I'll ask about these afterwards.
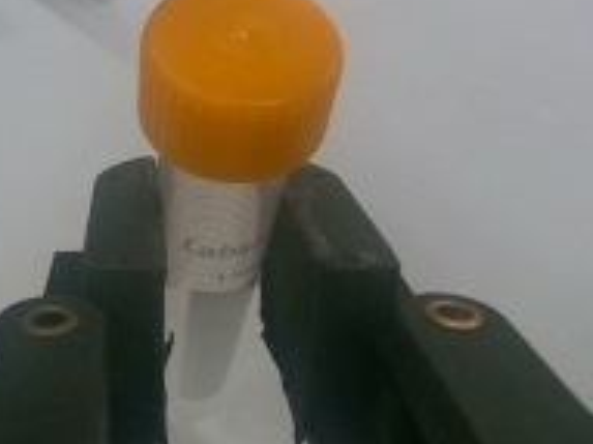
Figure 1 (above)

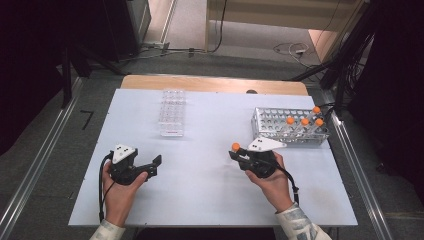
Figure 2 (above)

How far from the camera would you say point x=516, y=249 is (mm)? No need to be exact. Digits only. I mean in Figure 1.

223

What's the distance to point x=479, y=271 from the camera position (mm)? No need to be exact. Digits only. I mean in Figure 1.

216

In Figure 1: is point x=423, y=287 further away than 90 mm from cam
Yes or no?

yes

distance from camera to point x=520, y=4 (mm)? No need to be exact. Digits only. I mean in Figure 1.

299

